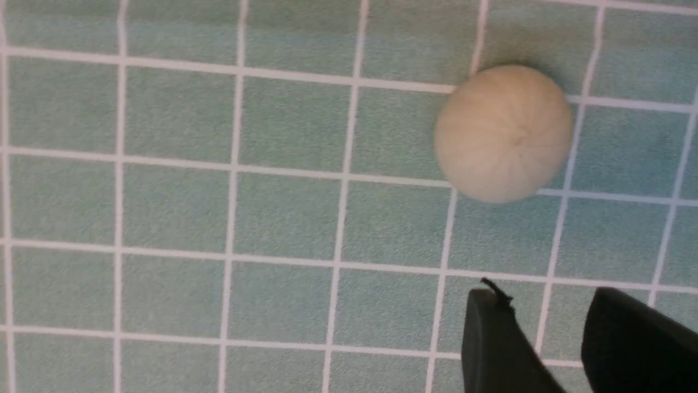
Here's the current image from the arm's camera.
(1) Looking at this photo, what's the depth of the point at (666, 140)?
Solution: Approx. 21.0 cm.
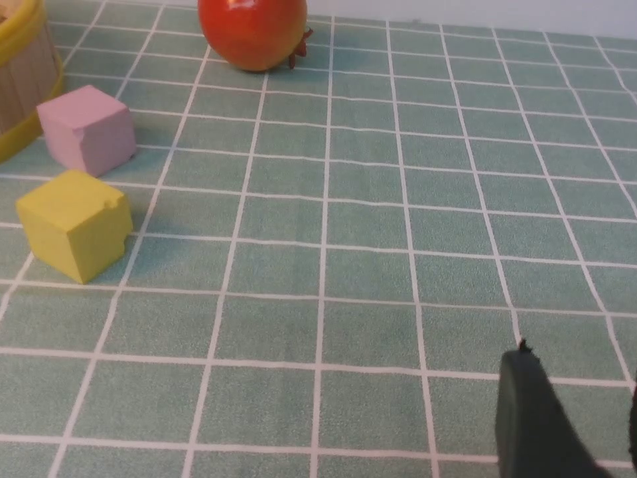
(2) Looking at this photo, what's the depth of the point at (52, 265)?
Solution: Approx. 30.0 cm.
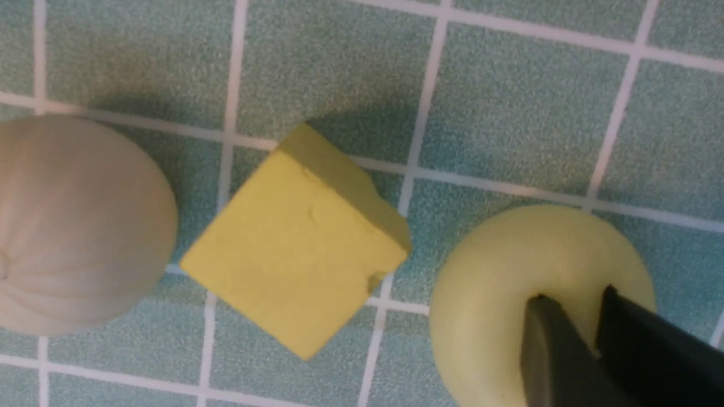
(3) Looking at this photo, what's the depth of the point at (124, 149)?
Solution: Approx. 11.7 cm.
